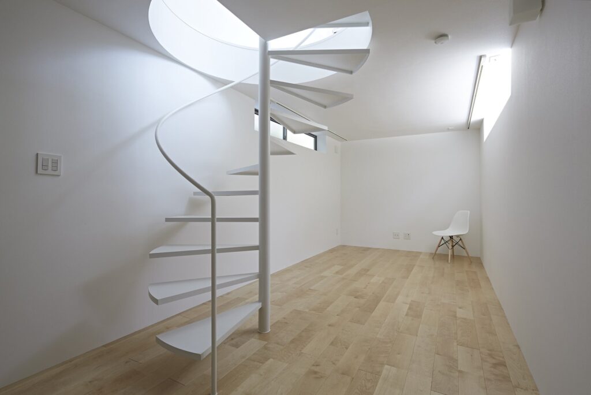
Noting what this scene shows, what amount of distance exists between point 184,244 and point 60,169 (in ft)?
3.99

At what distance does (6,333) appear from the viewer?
1.74 meters

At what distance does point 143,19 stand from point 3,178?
1467 millimetres

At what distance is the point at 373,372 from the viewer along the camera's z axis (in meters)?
1.88

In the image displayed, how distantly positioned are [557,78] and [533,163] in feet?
2.06

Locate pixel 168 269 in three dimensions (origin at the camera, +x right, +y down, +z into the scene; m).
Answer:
(-1.24, 0.70, 2.75)

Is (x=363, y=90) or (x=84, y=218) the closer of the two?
(x=84, y=218)

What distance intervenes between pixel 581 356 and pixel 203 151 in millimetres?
3218

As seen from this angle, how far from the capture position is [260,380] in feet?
5.90

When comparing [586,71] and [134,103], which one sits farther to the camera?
[134,103]

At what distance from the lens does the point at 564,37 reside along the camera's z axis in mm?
1296

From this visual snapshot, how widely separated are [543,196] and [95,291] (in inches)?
123

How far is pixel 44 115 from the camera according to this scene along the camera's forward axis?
6.32 feet

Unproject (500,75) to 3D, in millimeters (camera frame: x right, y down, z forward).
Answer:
(2393, -1424, 3277)

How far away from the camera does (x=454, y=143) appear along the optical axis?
5703 millimetres

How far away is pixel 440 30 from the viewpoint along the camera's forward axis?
89.7 inches

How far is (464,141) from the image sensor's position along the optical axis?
5.61 m

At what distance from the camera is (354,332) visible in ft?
8.02

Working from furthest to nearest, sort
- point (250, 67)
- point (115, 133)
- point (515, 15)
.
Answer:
point (250, 67)
point (115, 133)
point (515, 15)

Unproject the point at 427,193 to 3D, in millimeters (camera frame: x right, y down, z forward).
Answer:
(2808, -80, 5957)

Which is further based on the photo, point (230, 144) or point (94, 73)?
point (230, 144)

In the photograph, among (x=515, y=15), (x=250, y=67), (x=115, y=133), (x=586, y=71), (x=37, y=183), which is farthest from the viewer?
(x=250, y=67)

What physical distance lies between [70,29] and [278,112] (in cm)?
174
